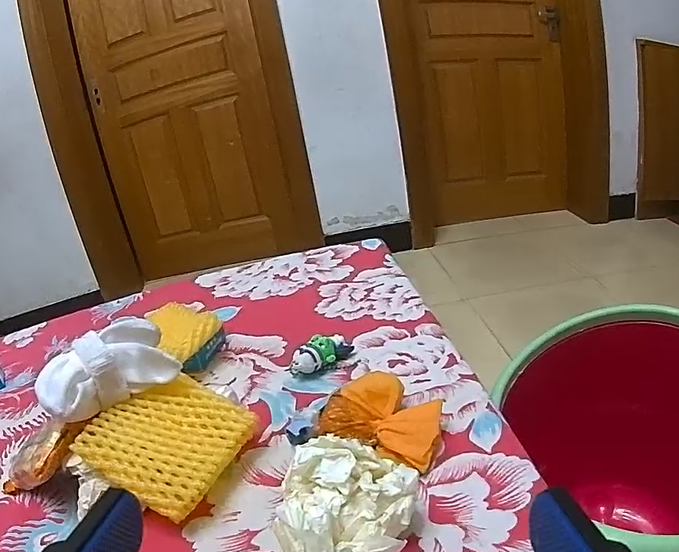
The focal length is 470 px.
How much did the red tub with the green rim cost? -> I can't tell its price by looking.
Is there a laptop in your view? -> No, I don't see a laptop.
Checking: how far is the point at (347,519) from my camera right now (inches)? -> 7.0 inches from the camera.
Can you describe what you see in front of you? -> I see assorted items, including yellow netting, a folded white cloth, orange fabric and crumpled cream material, on a red floral cloth, with a green-rimmed red tub to the right and two wooden doors behind.
